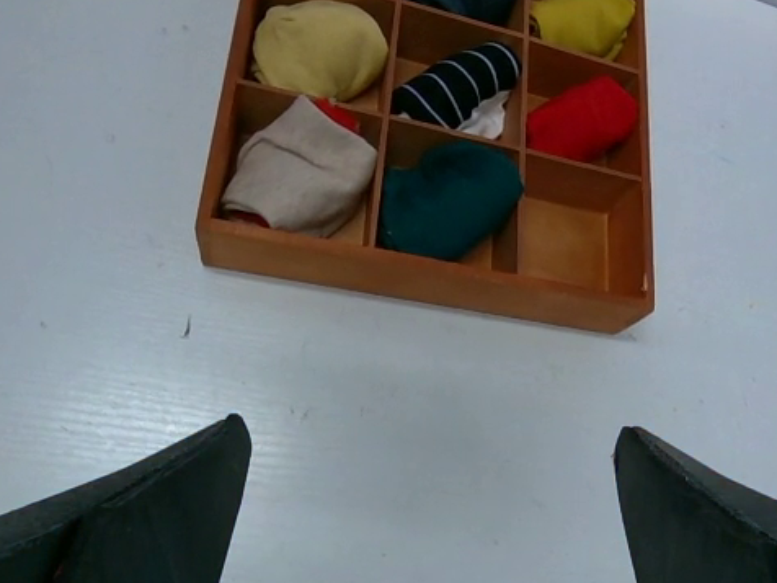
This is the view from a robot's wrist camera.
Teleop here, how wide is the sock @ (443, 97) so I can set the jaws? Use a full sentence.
Measured across, the sock @ (443, 97) comes to 35 millimetres.
